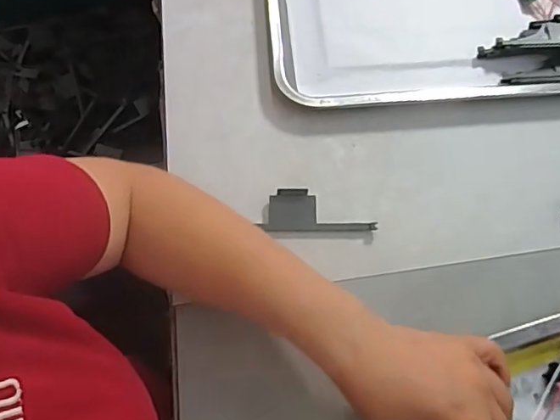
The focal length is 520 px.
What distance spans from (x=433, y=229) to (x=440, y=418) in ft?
0.550

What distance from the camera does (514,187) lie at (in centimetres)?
46.7

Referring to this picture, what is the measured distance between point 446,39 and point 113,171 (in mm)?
360

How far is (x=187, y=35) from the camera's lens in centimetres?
52.4

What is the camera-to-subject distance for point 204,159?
0.474 meters

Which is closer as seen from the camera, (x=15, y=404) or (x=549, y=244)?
(x=15, y=404)

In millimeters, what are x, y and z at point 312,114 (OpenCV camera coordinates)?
(31, -92, 484)

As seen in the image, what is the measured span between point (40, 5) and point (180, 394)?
73.5 centimetres

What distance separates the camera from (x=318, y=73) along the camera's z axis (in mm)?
500

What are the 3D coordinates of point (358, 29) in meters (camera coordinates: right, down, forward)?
(0.084, -0.193, 0.525)

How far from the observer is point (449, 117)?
48.7 centimetres

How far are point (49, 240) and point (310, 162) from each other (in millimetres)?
235

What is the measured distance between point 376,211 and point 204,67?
0.725 ft

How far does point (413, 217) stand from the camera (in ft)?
1.505

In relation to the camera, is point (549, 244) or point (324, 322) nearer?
point (324, 322)

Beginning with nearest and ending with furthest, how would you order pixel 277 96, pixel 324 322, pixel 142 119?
pixel 324 322, pixel 277 96, pixel 142 119

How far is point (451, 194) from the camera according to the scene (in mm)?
466

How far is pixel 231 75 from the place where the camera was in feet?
1.666

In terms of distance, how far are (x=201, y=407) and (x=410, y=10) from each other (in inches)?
16.75

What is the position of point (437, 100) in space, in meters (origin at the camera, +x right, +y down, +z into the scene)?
(0.147, -0.104, 0.472)

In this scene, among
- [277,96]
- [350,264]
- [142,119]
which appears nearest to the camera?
[350,264]

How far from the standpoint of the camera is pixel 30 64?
2.763ft
